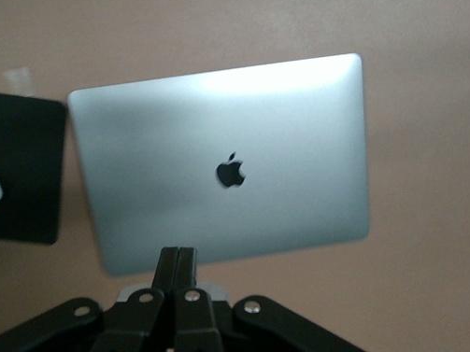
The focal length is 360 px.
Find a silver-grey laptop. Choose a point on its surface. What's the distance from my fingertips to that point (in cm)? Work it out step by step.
Where the fingertips would meet: at (179, 268), depth: about 16.4 cm
Silver-grey laptop: at (237, 162), depth: about 38.8 cm
Forward = object depth - fingertip depth = 38.8 - 16.4 = 22.4 cm
Right of the fingertips: about 4.9 cm
Down from the fingertips: about -2.9 cm
Total distance = sqrt(forward^2 + right^2 + down^2) = sqrt(22.4^2 + 4.9^2 + (-2.9)^2) = 23.1 cm
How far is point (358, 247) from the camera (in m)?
0.421
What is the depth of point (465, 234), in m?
0.426
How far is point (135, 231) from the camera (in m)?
0.395
